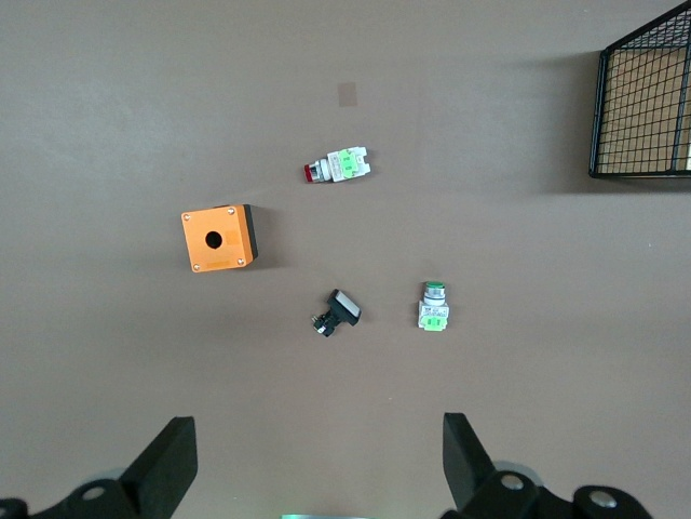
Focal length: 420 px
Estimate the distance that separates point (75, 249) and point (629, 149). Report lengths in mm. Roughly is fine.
770 mm
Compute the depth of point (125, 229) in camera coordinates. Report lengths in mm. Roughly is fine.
589 mm
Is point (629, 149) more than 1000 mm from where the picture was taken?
No
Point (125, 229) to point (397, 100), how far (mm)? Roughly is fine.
416 mm
